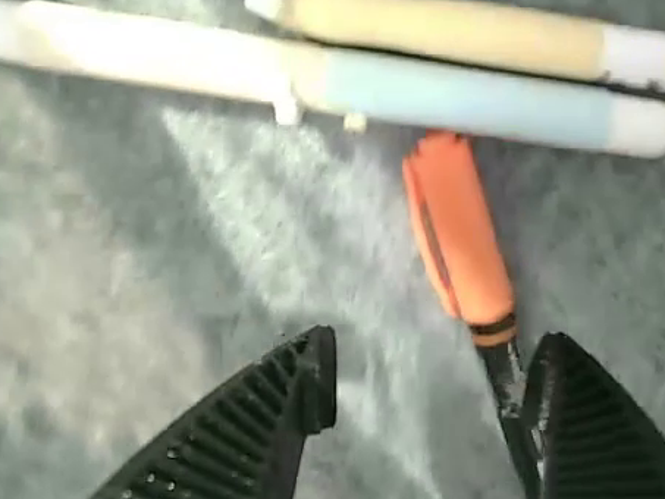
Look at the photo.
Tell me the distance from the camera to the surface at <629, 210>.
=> ~141 millimeters
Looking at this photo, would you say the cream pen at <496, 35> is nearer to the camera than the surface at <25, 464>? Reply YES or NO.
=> YES
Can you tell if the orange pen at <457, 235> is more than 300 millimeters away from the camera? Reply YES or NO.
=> NO
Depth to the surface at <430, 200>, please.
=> ~135 millimeters
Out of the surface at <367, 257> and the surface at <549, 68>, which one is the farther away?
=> the surface at <367, 257>
